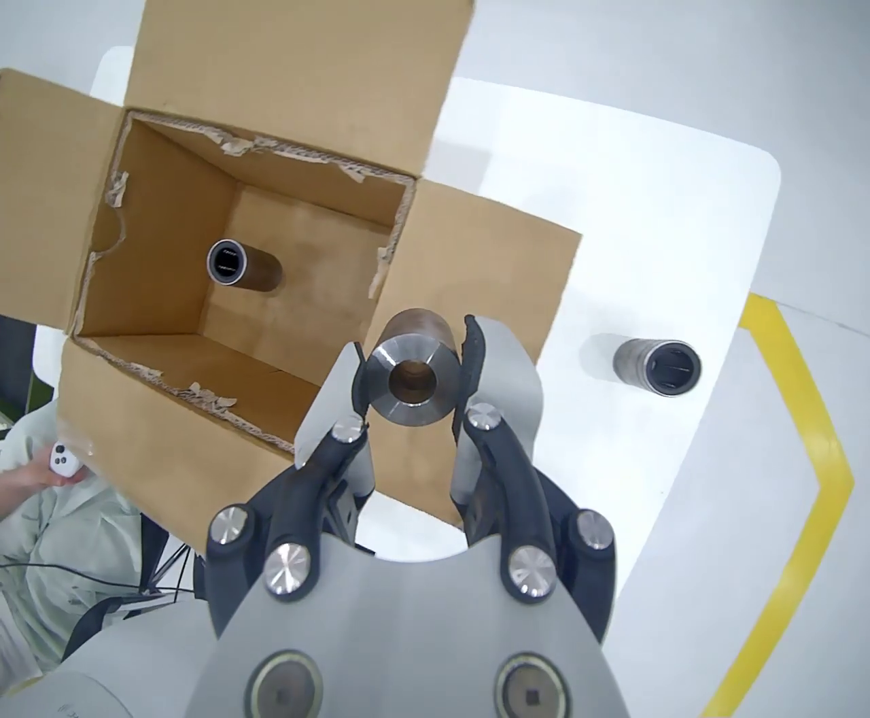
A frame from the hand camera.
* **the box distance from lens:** 23 cm.
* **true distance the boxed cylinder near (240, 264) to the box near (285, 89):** 18 cm.
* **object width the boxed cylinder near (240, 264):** 5 cm.
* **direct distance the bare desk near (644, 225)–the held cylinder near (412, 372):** 36 cm.
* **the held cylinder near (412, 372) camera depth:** 13 cm.
